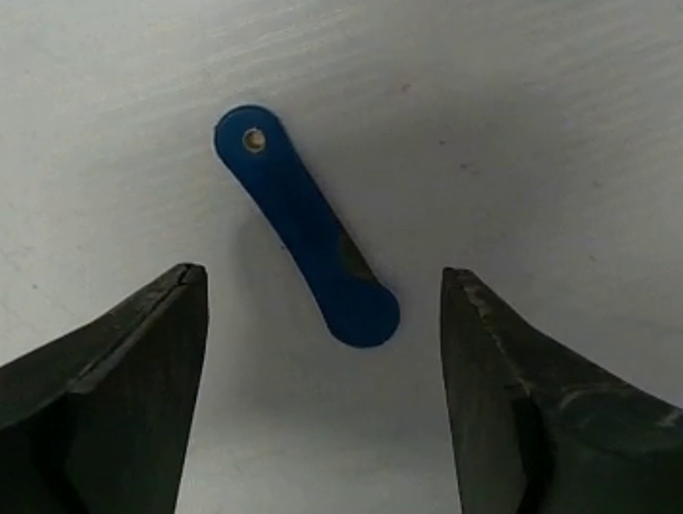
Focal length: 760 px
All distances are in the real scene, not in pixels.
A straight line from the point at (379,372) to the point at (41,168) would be 91 mm long.
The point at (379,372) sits 185 mm from the camera.
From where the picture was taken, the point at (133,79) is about 155 mm away.
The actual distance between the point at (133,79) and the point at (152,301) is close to 57 mm.
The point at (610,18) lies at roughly 145 mm from the camera.
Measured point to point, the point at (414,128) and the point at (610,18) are 44 mm apart.
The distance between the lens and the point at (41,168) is 165 mm.
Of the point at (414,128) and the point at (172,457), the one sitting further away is the point at (414,128).
